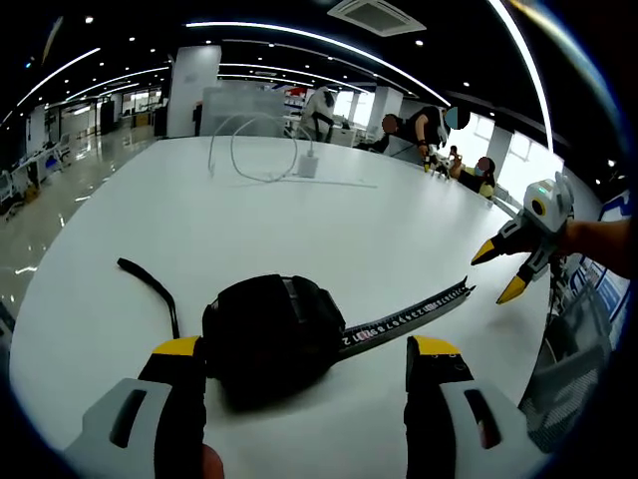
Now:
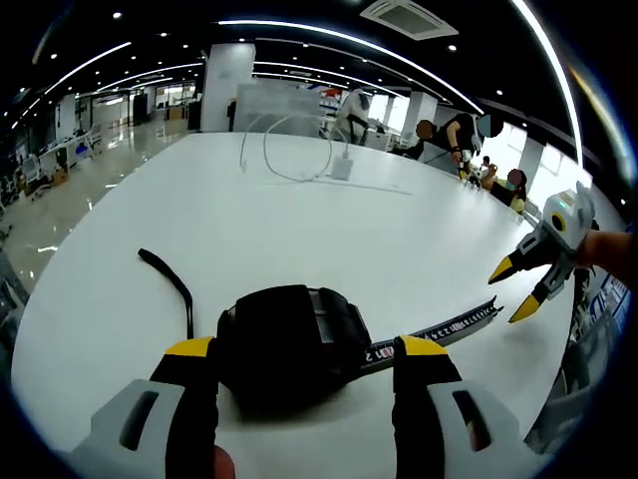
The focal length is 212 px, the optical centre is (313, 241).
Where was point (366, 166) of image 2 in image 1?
[332, 162]
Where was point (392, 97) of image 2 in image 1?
[357, 93]
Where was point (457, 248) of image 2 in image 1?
[425, 235]
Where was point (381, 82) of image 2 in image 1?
[346, 79]
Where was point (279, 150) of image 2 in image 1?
[246, 151]
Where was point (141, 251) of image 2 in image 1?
[120, 261]
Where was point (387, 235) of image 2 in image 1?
[354, 227]
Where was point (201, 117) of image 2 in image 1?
[168, 122]
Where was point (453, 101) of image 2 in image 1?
[419, 94]
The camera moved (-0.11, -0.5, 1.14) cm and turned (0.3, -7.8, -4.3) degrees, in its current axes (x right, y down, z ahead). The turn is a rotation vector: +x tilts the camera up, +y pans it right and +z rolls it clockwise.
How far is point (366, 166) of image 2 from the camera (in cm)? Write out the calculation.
Same point in image 1: (332, 162)
Lens distortion: small
Corrected for the turn = (332, 162) rotated by (-0.3, 7.8, 4.3) degrees = (368, 164)
Shift in x = 368 - 366 = 2 px, too small to triangulate
Depth by eye ≈ 69.5 cm
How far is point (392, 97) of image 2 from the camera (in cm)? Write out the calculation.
Same point in image 1: (357, 93)
Lens distortion: too large to triangulate
Depth by eye ≈ 509.5 cm
